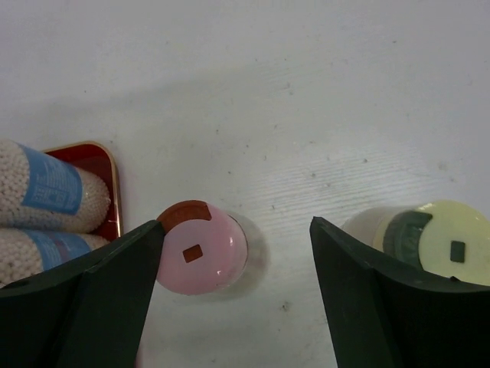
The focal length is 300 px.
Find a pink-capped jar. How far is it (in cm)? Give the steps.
Position in the image: (204, 251)
Edge pixels: (202, 202), (202, 294)
Span in the image = 294 - 202 = 92 px
Real span ≈ 4.6 cm
Depth = focal length * real span / span in the image = 300 * 4.6 / 92 = 15.0 cm
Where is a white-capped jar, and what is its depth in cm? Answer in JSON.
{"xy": [47, 193], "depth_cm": 19.6}
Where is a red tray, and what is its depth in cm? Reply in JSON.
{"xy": [89, 156], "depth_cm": 27.6}
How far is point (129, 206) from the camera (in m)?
0.27
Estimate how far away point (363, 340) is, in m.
0.08
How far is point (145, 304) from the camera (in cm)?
12.1
